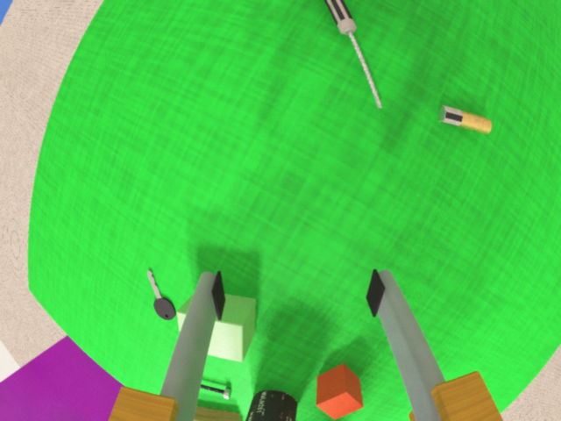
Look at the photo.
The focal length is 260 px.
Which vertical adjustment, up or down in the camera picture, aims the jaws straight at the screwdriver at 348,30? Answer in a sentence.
It's up.

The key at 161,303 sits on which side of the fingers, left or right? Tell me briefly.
My answer: left.

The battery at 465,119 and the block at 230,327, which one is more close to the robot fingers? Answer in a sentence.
The block, it's closer.

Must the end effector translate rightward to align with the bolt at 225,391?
No.

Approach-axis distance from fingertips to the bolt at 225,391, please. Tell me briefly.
About 28 millimetres.

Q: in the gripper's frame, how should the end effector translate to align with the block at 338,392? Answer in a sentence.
Move the gripper 44 millimetres to the right and 138 millimetres down.

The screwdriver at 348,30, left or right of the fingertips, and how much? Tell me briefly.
Approximately 47 millimetres to the right.

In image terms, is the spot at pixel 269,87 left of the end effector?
Yes.

